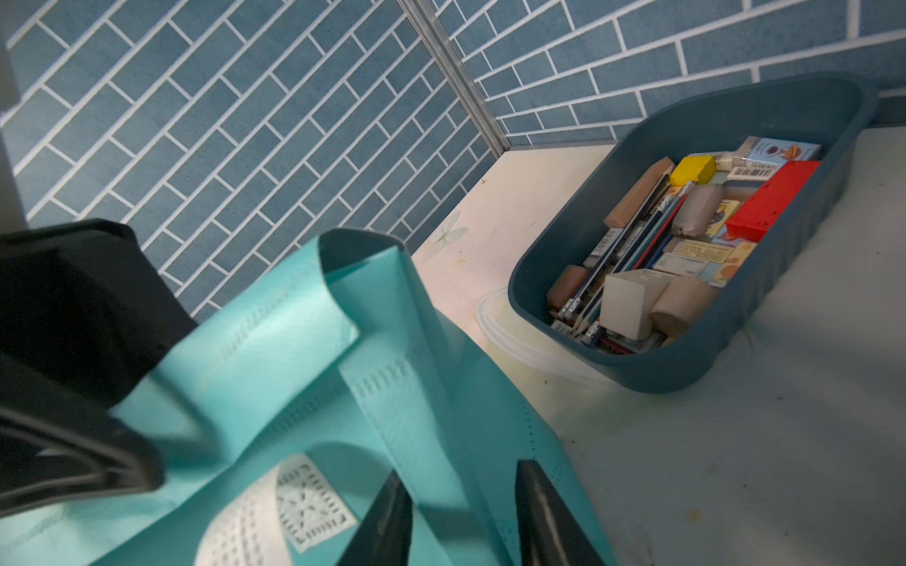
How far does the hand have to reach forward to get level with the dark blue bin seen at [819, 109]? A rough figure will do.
Approximately 8in

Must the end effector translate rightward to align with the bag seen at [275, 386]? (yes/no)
No

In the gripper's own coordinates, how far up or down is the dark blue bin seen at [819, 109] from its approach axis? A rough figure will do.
Up 4in

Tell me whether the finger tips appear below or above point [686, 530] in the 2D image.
Above

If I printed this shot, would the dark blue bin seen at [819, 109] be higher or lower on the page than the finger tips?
Higher

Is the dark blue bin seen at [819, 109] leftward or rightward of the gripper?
Right

